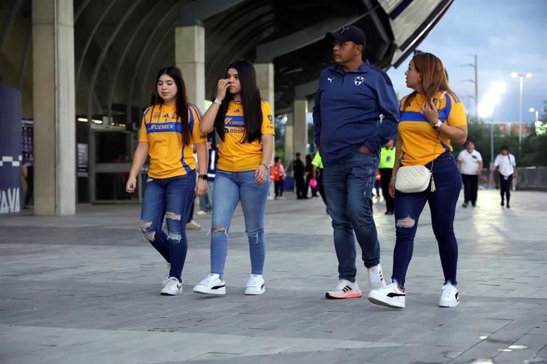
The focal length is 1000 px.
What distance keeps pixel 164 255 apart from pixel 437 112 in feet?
8.19

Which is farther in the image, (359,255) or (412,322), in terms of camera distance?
(359,255)

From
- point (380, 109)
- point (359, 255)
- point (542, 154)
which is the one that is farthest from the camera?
point (542, 154)

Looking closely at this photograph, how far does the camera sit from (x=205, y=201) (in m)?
19.8

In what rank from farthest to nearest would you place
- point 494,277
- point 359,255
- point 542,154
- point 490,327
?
point 542,154 > point 359,255 > point 494,277 > point 490,327

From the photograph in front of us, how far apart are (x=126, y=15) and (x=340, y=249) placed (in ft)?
73.4

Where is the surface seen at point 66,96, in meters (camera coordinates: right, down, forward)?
(-4.15, -1.71, 20.17)

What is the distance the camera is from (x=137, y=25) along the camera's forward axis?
1184 inches

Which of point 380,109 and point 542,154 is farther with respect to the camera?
point 542,154

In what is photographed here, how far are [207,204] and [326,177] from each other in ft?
42.9

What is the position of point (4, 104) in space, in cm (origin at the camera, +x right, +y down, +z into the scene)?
(-573, -165, 2134)

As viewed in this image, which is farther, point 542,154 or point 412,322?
point 542,154

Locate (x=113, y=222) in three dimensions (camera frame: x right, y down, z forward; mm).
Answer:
(-2792, 712, 17531)

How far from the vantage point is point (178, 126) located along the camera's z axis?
7492 mm

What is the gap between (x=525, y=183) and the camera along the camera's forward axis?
175 feet

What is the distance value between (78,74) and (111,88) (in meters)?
2.47

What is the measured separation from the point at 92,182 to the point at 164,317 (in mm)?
22672

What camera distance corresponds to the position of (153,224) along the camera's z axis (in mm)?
7457

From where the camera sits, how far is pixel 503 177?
1011 inches

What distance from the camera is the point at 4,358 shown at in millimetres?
4957

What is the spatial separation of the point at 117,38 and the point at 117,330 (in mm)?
24895

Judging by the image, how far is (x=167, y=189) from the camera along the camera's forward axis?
7.46m

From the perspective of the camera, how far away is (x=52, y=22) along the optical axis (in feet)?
65.5
